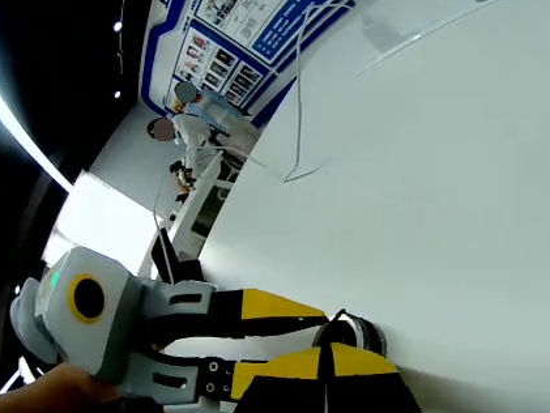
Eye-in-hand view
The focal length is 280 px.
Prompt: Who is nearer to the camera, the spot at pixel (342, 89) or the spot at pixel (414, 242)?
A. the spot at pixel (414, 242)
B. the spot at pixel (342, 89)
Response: A

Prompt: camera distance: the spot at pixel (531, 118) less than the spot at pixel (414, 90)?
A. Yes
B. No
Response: A

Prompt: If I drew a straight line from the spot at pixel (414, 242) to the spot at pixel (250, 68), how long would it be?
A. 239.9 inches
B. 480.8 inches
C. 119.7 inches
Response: C

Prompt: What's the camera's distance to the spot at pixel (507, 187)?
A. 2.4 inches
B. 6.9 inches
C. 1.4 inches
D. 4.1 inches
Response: D

